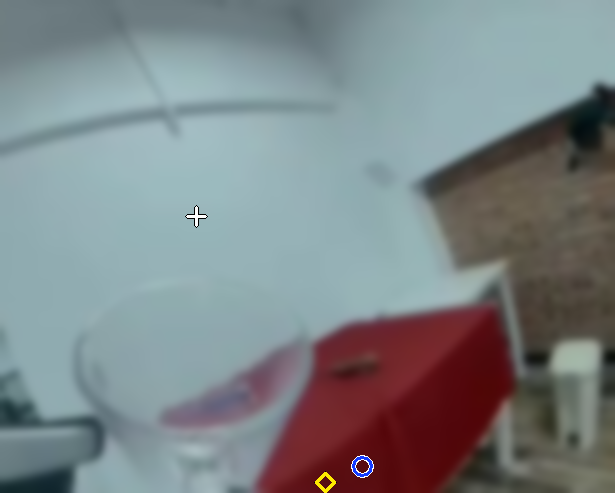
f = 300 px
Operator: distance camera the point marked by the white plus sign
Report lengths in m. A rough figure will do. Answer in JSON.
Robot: {"estimate_m": 1.4}
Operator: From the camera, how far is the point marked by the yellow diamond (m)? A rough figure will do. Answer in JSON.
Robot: {"estimate_m": 0.5}
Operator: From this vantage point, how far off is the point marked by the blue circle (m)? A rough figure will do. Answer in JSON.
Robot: {"estimate_m": 0.5}
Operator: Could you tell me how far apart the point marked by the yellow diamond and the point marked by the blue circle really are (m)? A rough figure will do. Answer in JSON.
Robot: {"estimate_m": 0.1}
